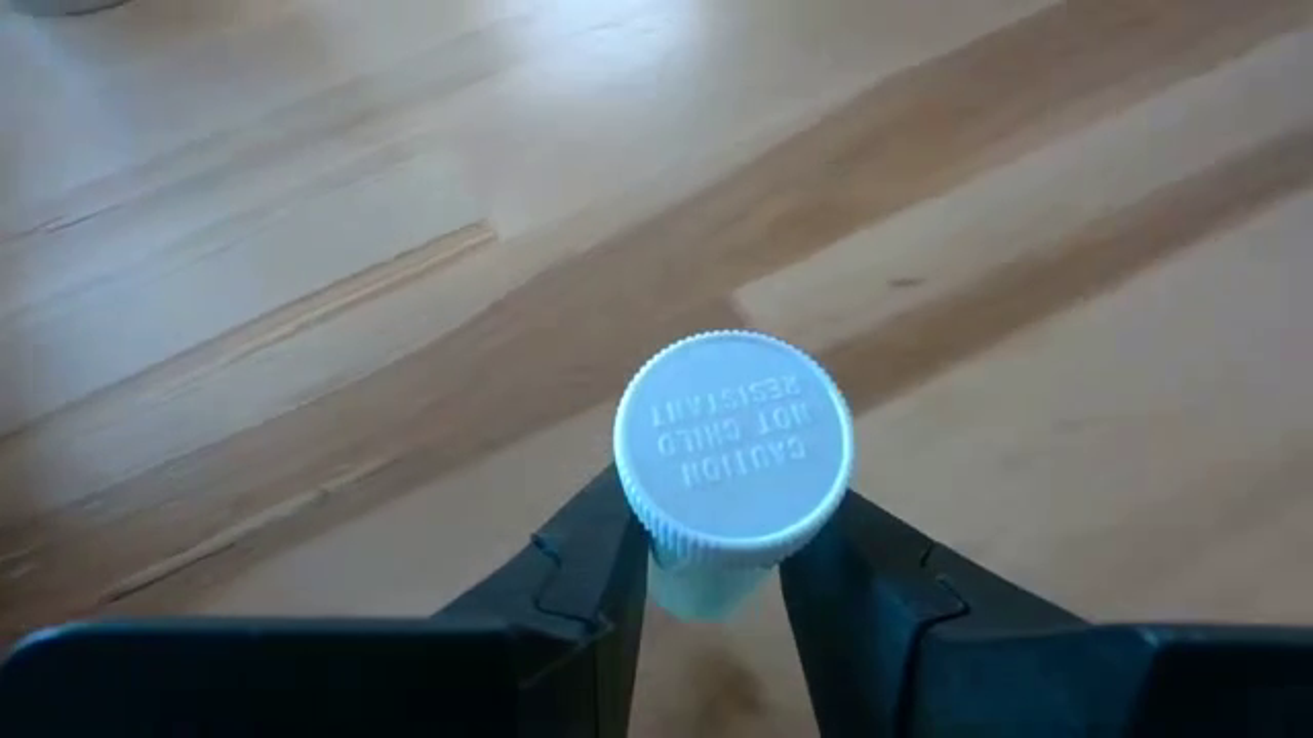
The real width of the white cap is roughly 2.7 cm.
